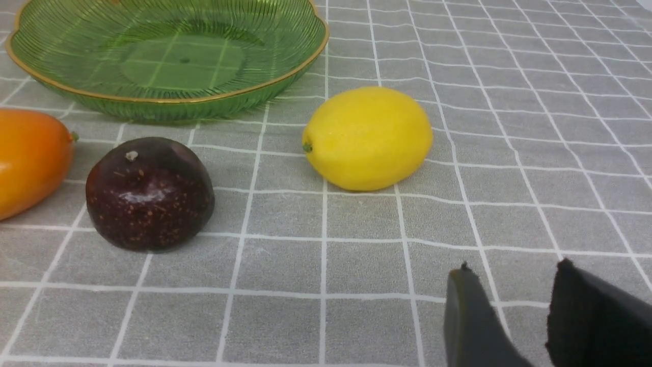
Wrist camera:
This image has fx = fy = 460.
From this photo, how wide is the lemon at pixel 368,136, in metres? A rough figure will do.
0.08 metres or so.
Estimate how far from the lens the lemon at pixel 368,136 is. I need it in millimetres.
273 millimetres, roughly.
